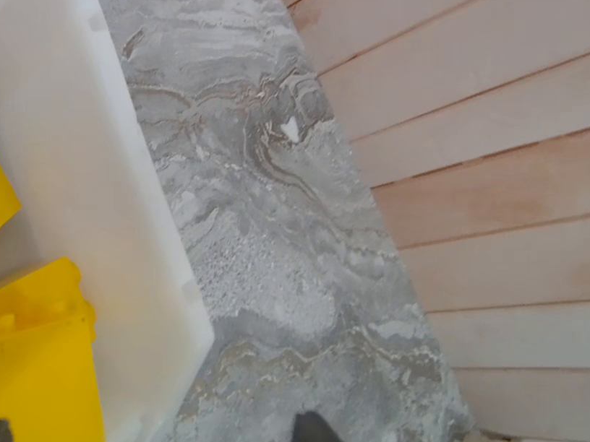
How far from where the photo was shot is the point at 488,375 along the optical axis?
0.584 metres

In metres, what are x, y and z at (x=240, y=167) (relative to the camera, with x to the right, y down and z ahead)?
(-0.036, -0.032, 0.316)

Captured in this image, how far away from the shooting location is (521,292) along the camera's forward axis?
1.725 ft

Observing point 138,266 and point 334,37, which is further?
point 334,37

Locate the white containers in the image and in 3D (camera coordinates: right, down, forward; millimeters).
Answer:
[133,139], at (-52, -24, 150)

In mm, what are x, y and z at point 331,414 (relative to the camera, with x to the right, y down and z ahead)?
(18, 115, 348)

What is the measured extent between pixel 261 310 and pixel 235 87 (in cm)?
13.7

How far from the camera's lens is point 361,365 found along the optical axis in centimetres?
38.8

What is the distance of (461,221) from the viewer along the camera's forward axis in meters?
0.513

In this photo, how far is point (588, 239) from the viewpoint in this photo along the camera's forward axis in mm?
481

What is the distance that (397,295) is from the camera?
0.453 m

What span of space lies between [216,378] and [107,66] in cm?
17.7

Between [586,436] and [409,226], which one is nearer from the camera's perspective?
[409,226]

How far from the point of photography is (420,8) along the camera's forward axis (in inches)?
17.10

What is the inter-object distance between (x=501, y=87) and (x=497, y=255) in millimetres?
148

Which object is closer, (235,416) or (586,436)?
(235,416)

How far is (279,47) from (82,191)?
0.836 ft

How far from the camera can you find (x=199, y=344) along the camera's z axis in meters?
0.162
